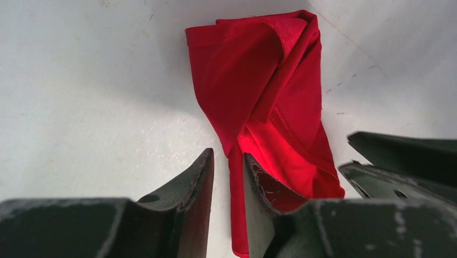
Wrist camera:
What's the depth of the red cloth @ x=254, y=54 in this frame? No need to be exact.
13 centimetres.
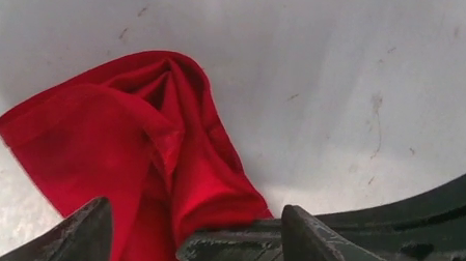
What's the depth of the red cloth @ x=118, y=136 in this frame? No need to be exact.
18 centimetres.
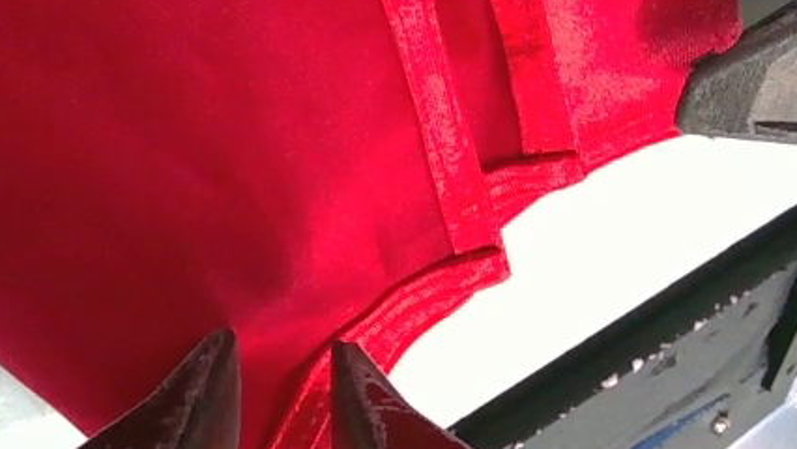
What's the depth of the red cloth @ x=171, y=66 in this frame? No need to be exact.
11 centimetres.
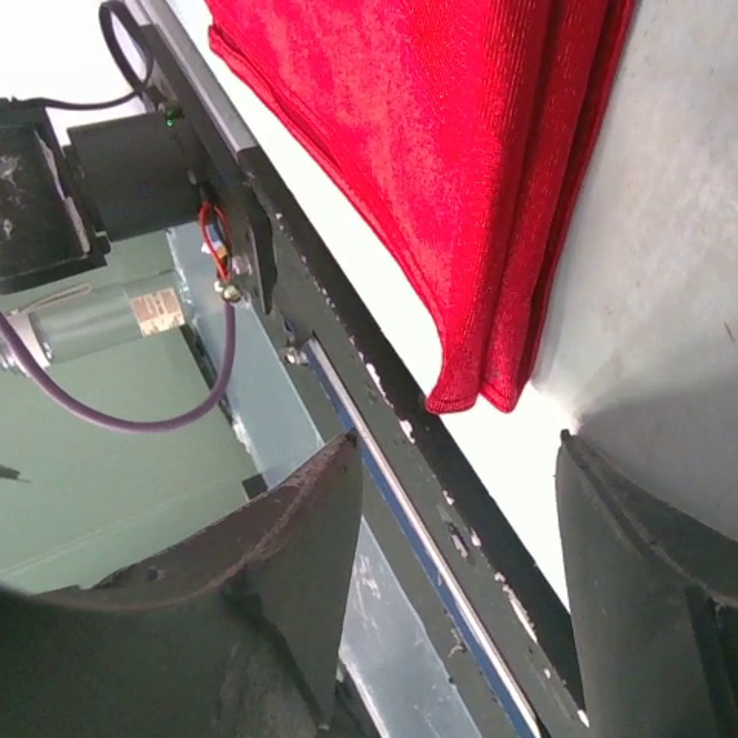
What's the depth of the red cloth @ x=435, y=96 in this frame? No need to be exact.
13 centimetres.
